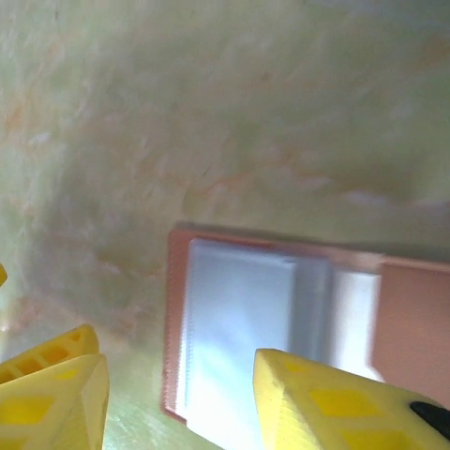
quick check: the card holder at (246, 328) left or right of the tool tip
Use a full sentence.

To grasp the card holder at (246, 328), the jaws have to slide right.

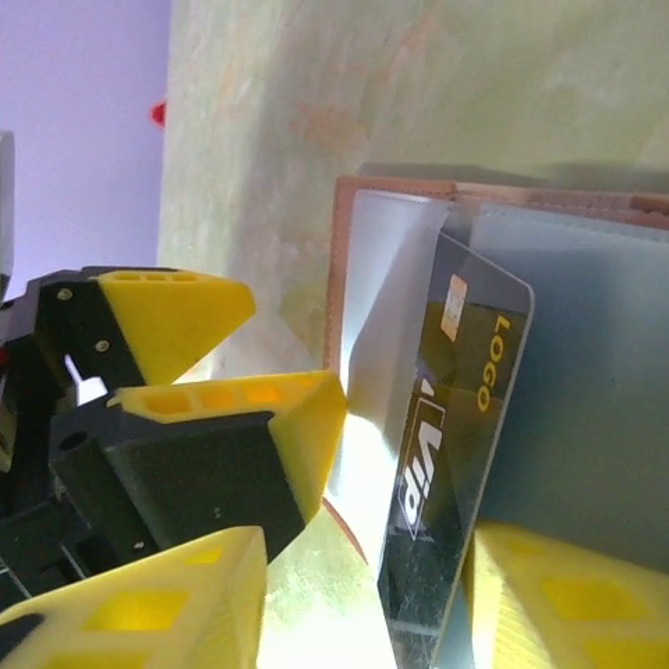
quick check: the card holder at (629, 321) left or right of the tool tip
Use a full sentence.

To grasp the card holder at (629, 321), the jaws have to slide right.

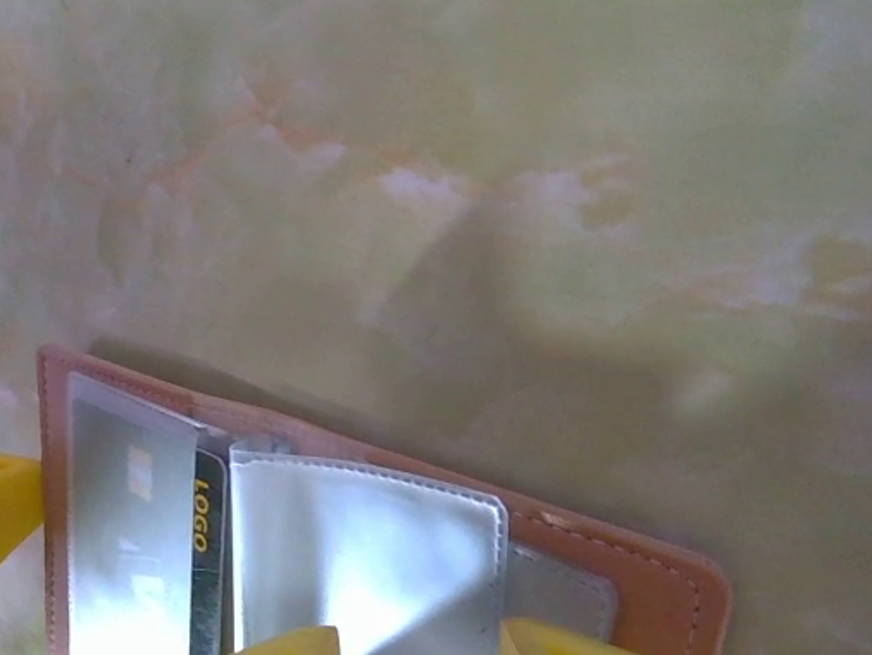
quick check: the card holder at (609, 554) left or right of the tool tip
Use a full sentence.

To grasp the card holder at (609, 554), the jaws have to slide right.

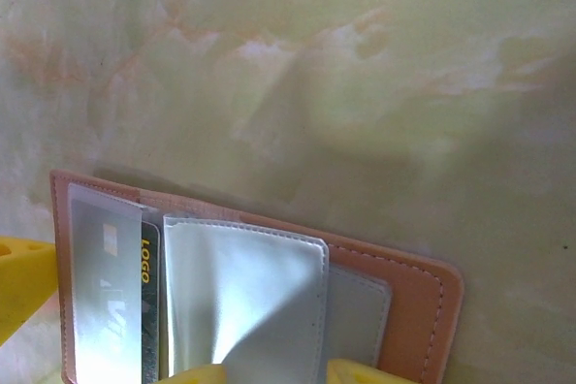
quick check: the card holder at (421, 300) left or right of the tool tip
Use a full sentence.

To grasp the card holder at (421, 300), the jaws have to slide right.

